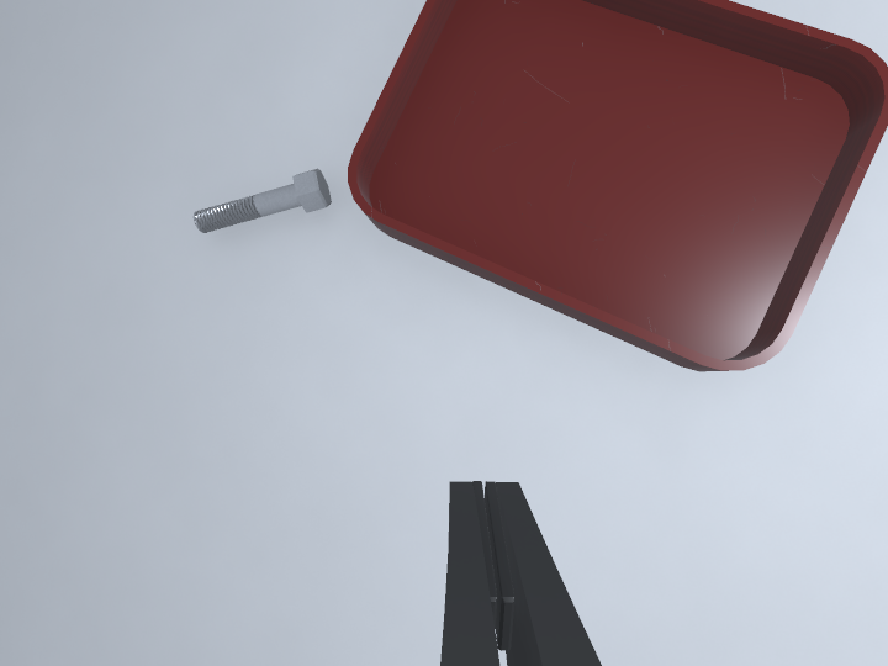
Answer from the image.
**Question:** Determine whether the gripper is lined up with the bolt to a tolerance of 5 cm.
Options: No | Yes
**Answer:** No

**Question:** Would the gripper still be short of the bolt after advancing 20 cm in the direction it points?
Options: Yes | No
**Answer:** No

**Question:** By how much should the gripper move forward to bring its tips level with the tray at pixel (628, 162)?
Options: 12.0 cm | 8.4 cm
**Answer:** 12.0 cm

**Question:** Does the end effector need a leftward or rightward shift to align with the tray?
Options: right | left
**Answer:** right

**Question:** Where's the spot at pixel (290, 649) relative to you, gripper frame, all three ways?
Options: 7.1 cm to the right; 11.9 cm up; 5.7 cm forward | 7.1 cm to the right; 11.9 cm down; 5.7 cm forward | 7.1 cm to the left; 11.9 cm down; 5.7 cm forward | 7.1 cm to the left; 11.9 cm up; 5.7 cm forward
**Answer:** 7.1 cm to the left; 11.9 cm down; 5.7 cm forward

